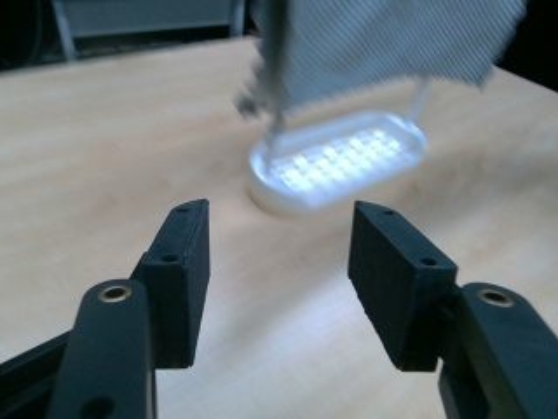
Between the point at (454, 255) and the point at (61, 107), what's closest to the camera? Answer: the point at (454, 255)
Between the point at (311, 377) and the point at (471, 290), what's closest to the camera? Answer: the point at (471, 290)
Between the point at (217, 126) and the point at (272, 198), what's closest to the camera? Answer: the point at (272, 198)
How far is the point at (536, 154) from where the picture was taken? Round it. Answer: roughly 39cm
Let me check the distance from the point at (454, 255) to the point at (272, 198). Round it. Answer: roughly 13cm
